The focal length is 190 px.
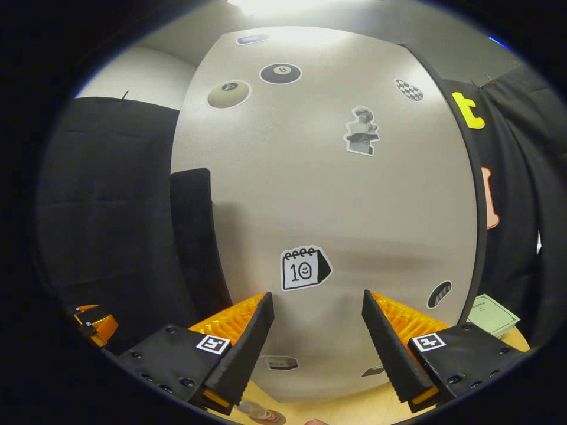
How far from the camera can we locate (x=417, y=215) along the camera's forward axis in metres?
0.145

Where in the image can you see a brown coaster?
(264, 416)

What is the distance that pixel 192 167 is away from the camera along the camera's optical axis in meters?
0.142

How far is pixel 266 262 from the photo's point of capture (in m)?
0.142

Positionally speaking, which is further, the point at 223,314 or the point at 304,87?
the point at 304,87

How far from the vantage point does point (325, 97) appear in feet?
0.490

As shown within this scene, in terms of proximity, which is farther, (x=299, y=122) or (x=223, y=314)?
(x=299, y=122)

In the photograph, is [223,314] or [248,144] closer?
[223,314]

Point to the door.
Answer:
(338,195)

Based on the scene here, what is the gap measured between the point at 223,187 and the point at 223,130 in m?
0.058

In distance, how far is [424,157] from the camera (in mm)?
149

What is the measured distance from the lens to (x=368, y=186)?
14.6 cm

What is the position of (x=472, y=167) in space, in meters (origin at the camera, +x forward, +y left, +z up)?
(0.151, -0.250, 0.075)

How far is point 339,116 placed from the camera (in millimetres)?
149

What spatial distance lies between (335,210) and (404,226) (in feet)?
0.231

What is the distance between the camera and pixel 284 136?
146mm

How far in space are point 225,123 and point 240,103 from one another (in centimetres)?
2.9

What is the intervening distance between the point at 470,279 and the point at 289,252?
253 millimetres

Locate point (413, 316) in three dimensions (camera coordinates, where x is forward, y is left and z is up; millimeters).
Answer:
(80, -78, -75)
